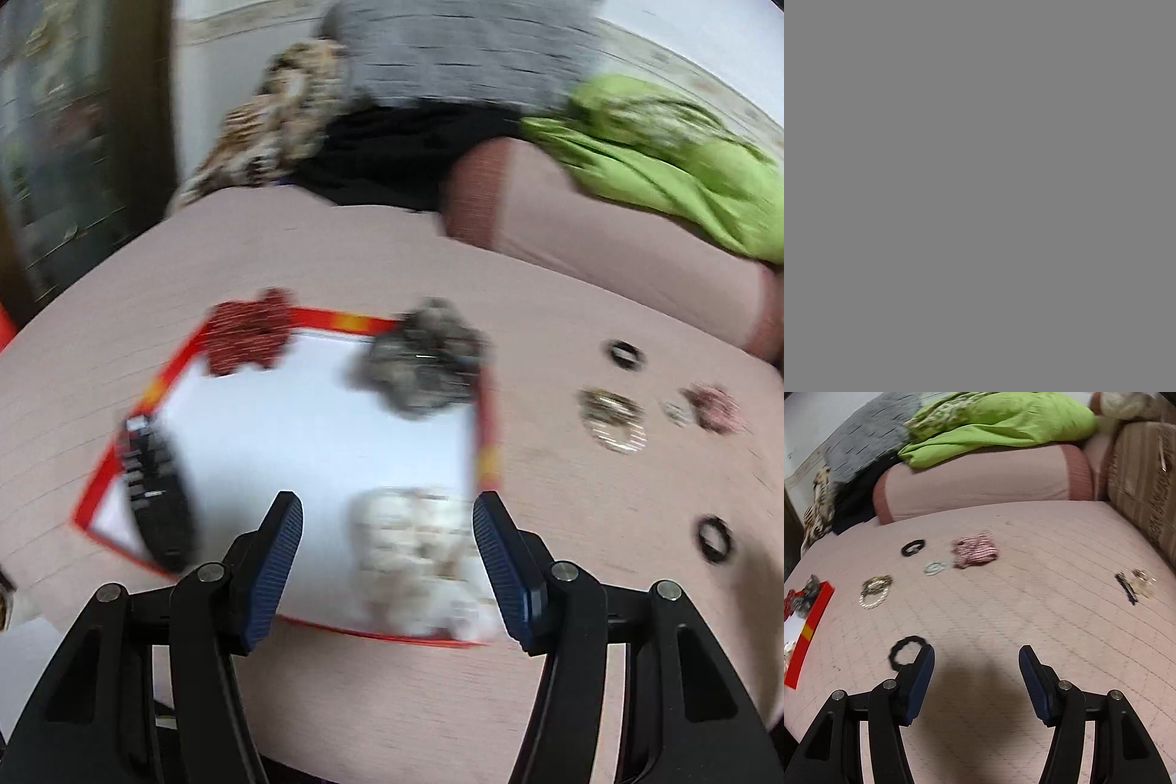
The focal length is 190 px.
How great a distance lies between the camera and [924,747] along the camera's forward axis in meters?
0.131

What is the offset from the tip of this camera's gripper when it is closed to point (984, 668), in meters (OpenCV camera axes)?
(0.007, 0.044, 0.065)

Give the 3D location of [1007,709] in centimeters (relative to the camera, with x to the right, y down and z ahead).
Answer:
(2.8, 12.0, 15.4)

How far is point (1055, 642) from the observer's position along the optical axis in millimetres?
197

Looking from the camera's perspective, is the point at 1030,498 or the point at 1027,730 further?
the point at 1030,498

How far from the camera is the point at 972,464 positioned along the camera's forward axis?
492 millimetres

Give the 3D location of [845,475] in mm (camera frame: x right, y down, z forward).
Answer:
(-613, -536, 567)

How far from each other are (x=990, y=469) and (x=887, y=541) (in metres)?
0.376

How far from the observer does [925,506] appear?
1.891 feet

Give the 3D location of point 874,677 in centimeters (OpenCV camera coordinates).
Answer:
(-13.9, 11.6, 19.4)

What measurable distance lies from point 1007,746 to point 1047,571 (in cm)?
24.7

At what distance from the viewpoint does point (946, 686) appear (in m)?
0.181

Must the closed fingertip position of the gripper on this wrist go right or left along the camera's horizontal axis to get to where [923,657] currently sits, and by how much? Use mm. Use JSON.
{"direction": "left", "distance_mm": 30}

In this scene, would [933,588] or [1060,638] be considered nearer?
[1060,638]

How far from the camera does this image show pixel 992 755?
0.121m

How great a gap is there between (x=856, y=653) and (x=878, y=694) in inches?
8.82

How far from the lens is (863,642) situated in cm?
23.9

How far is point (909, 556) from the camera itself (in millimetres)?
383

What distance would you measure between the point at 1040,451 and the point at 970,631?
58.3cm

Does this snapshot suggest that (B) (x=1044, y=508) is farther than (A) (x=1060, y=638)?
Yes

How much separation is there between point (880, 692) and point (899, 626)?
206 mm

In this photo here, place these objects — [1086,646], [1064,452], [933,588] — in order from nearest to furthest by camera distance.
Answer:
1. [1086,646]
2. [933,588]
3. [1064,452]

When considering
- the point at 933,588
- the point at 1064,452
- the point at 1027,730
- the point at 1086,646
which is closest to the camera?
the point at 1027,730

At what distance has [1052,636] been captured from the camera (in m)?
0.203

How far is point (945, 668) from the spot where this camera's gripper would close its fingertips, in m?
0.094

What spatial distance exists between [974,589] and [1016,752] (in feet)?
0.747

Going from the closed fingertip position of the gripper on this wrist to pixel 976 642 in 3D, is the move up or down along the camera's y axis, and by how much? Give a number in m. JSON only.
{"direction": "down", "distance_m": 0.021}
